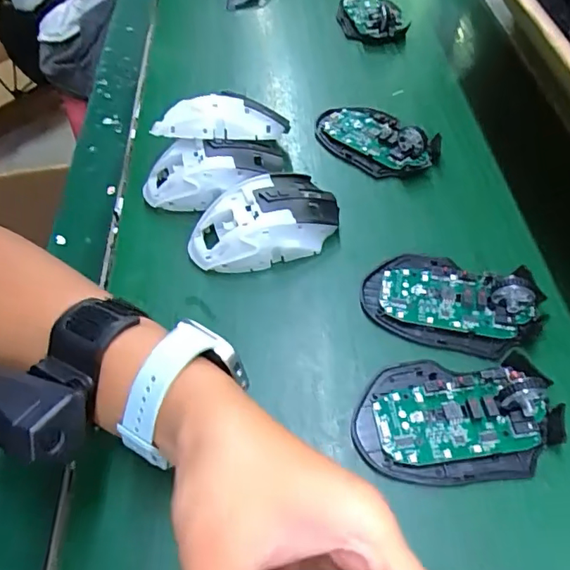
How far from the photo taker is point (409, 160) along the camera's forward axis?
1.423 ft

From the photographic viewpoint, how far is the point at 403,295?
0.352 metres

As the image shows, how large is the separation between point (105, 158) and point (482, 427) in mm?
386

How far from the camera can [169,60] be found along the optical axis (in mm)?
1001

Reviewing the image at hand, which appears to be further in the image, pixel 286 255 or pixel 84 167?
pixel 84 167

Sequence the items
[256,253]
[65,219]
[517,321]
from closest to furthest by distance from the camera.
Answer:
[517,321] < [256,253] < [65,219]

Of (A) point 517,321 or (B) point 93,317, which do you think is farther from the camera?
(A) point 517,321

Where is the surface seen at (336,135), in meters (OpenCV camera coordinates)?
(0.046, -0.134, 0.461)

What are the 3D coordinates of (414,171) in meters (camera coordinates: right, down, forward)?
(0.109, -0.096, 0.434)

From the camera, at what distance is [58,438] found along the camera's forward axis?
0.233 metres

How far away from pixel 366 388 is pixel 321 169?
0.205m

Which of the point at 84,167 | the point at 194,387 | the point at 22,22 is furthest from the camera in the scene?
the point at 22,22

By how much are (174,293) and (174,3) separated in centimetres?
66.3

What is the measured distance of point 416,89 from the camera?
0.569 metres

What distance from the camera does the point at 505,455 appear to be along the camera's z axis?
29.0 centimetres

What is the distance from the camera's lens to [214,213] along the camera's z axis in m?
0.386

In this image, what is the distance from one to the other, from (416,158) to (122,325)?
285mm

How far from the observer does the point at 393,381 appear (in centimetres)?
31.9

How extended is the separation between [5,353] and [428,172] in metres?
0.341

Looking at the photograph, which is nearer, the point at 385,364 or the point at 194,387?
the point at 194,387

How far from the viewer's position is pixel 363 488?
207 mm

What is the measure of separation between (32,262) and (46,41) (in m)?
0.805

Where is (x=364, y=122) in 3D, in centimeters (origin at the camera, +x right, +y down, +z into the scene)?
(7.2, -14.6, 46.4)
